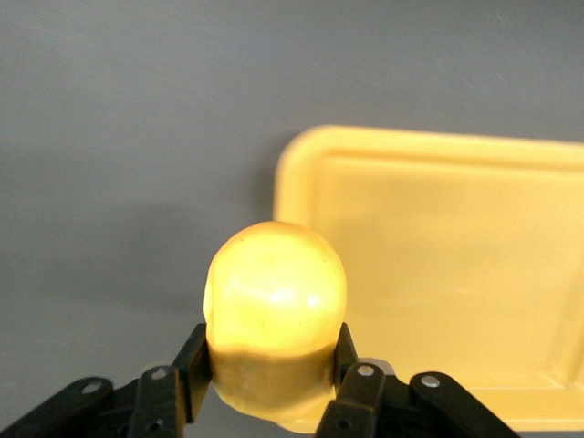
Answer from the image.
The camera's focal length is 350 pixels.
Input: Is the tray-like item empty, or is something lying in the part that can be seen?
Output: The part in view looks empty.
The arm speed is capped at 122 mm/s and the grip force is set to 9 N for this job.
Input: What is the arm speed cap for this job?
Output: 122 mm/s
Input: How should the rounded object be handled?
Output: Grip it gently but securely on both sides, since its smooth, curved surface could slip.
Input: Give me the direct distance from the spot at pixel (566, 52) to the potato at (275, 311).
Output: 27.9 cm
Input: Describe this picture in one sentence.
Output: Two black gripper fingers are at a smooth, rounded yellow object, with a yellow tray-like item behind it on a plain grey surface.
